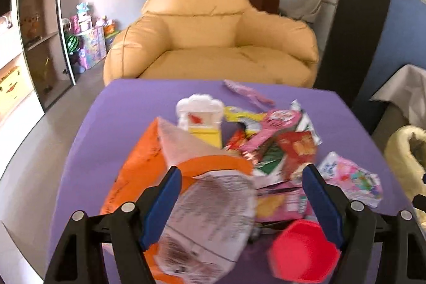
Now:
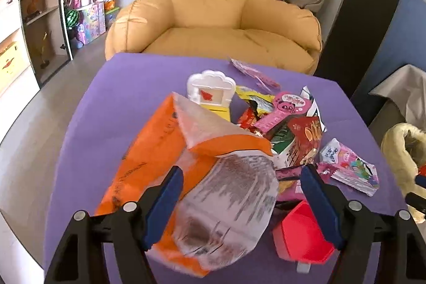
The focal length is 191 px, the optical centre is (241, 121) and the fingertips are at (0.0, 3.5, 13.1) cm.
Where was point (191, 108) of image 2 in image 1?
[173, 131]
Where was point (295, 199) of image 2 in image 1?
[288, 219]
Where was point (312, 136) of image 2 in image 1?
[304, 152]
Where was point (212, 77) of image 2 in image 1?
[198, 101]
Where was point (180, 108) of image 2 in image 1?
[162, 132]
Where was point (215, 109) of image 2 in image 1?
[204, 132]
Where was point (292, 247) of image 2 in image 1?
[286, 267]
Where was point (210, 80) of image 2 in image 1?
[196, 104]
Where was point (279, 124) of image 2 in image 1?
[267, 142]
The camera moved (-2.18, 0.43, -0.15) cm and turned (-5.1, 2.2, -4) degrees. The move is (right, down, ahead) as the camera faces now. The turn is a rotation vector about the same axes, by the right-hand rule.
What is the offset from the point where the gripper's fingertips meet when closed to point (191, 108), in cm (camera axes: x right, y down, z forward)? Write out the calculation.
In image 1: (173, 131)
Lens distortion: too large to triangulate
Depth ~ 15.3 cm
Right of the camera = (x - centre x) * depth / focal length = (191 - 241) * 15.3 / 191 = -4.0 cm
Down from the camera = (y - centre y) * depth / focal length = (108 - 121) * 15.3 / 191 = -1.0 cm
Offset = (right, down, depth) - fingertips = (-4.0, -1.0, 15.3) - (0.0, 3.5, 13.1) = (-4.0, -4.5, 2.2) cm
Would closing now pinch that exact spot? no
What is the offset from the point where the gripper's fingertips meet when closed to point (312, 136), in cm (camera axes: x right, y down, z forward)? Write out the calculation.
In image 1: (304, 152)
Lens distortion: too large to triangulate
Depth ~ 21.7 cm
Right of the camera ~ 8.6 cm
Down from the camera ~ 1.8 cm
Offset = (right, down, depth) - fingertips = (8.6, 1.8, 21.7) - (0.0, 3.5, 13.1) = (8.6, -1.7, 8.6) cm
Would closing now pinch that exact spot? no
